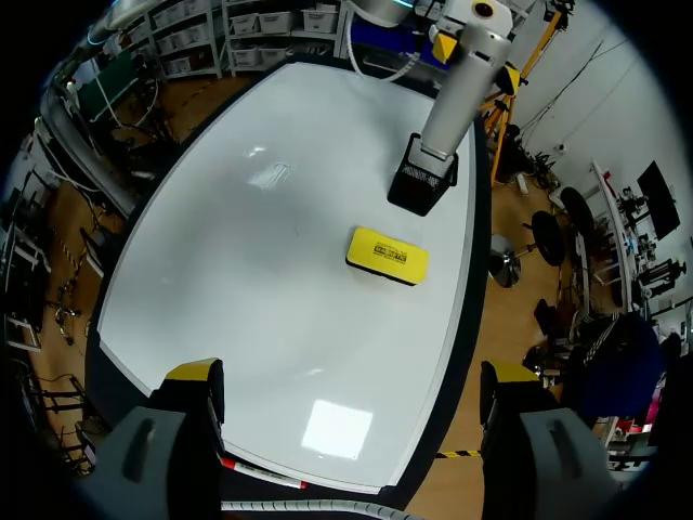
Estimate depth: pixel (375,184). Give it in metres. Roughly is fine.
0.36 m

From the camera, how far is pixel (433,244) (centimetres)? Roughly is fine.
35 cm

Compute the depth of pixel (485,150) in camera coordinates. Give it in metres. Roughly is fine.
0.46 m

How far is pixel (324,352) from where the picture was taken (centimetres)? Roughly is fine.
28 cm

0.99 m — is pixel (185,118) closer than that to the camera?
No

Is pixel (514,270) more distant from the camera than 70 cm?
Yes

